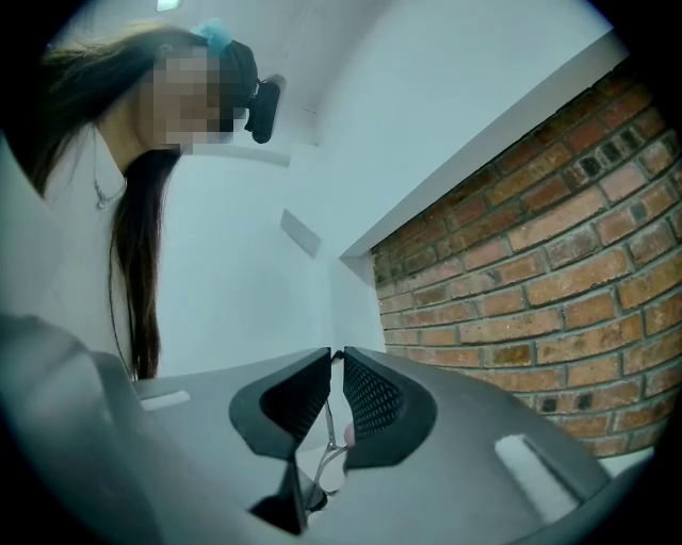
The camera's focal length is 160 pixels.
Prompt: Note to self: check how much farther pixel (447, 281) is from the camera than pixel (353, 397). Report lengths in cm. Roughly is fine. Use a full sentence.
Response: The distance from the camera to pixel (447, 281) exceeds that to pixel (353, 397) by 31 cm.

